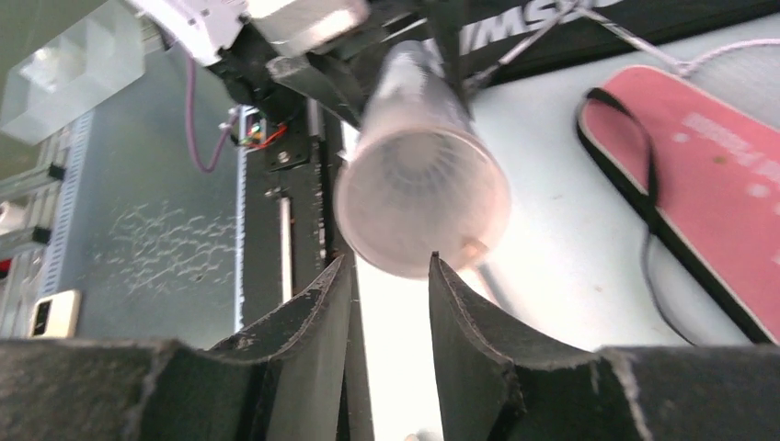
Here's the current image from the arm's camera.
Going by the photo, to move the pink cover near (718, 149) to where the black strap near (600, 96) is, would you go right or left? Left
Would the fingertips overshoot the black strap near (600, 96) if the gripper advanced 14 centimetres? No
